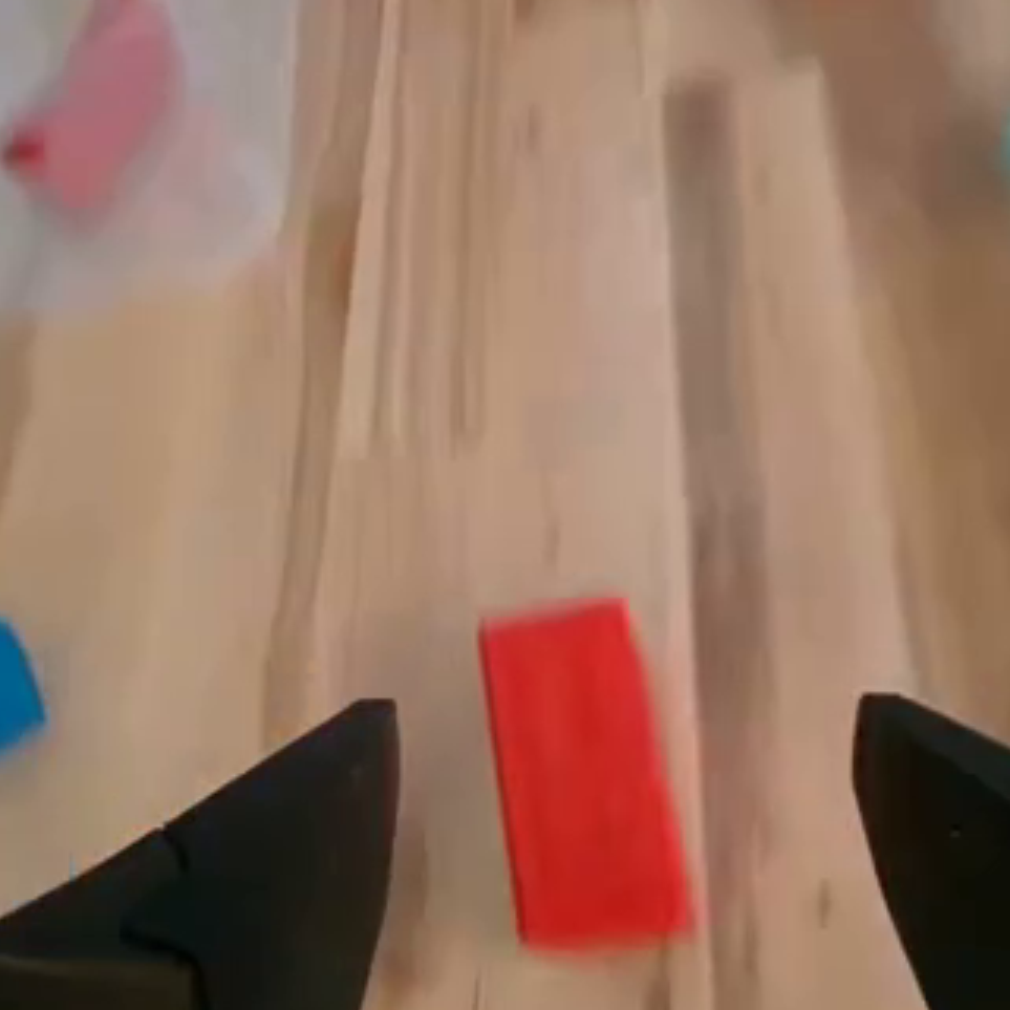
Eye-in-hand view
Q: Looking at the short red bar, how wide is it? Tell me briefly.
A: It measures about 3.0 centimeters.
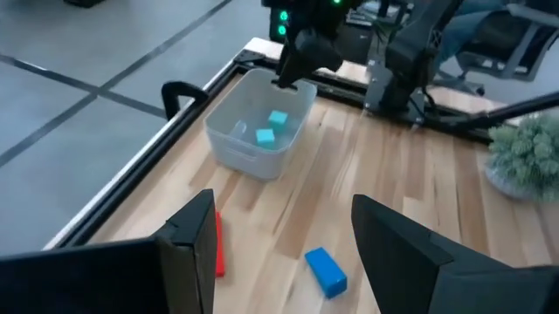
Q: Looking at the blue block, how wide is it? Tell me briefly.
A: It measures about 3.4 centimeters.
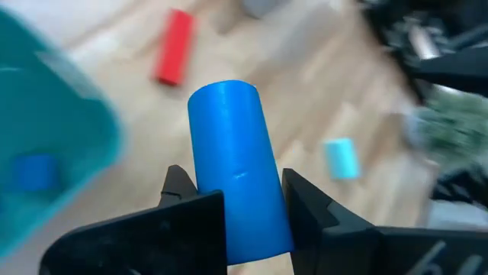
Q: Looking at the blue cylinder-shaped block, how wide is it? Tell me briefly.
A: It measures about 2.9 centimeters.
